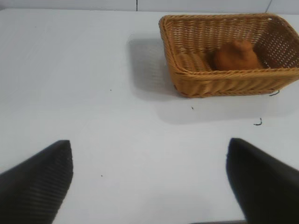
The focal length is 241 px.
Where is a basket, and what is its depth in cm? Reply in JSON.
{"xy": [224, 81], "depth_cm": 42.1}
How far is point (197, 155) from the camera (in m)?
0.400
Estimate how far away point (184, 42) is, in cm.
54.1
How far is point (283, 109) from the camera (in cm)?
47.6
